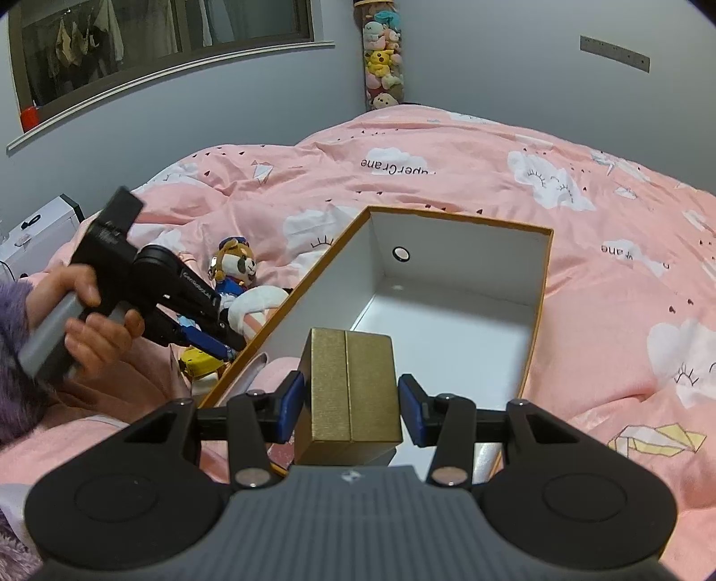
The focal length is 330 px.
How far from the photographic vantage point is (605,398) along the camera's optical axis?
0.232 metres

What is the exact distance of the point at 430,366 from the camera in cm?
35.4

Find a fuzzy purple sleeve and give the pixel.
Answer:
(14, 352)

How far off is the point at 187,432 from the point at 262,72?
6.425 feet

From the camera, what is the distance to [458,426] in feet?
0.258

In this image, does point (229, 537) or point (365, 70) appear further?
point (365, 70)

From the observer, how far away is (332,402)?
119 mm

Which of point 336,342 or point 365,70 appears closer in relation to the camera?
point 336,342

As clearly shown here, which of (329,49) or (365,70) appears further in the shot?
(365,70)

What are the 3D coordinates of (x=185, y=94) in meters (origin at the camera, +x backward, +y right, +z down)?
(-1.241, -0.794, -0.991)

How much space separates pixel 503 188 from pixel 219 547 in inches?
28.47

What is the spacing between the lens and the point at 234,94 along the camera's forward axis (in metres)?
1.434

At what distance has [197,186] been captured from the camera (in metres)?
0.624

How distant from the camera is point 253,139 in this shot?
164.7 cm

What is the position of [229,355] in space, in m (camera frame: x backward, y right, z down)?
(-0.326, -0.124, 0.055)

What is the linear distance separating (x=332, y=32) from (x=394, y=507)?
2.387 metres

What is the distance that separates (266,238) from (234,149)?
35.8 centimetres

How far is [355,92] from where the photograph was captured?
2.033 m
